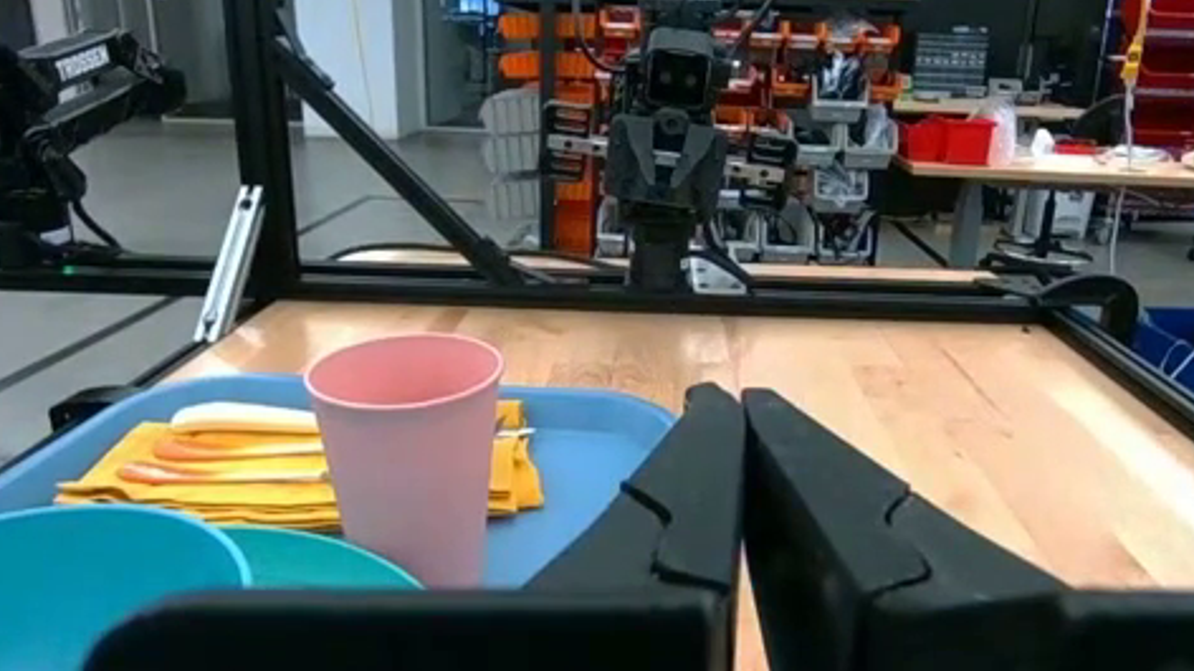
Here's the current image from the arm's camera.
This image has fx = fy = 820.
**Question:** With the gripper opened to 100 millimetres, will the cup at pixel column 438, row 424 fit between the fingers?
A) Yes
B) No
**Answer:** A)

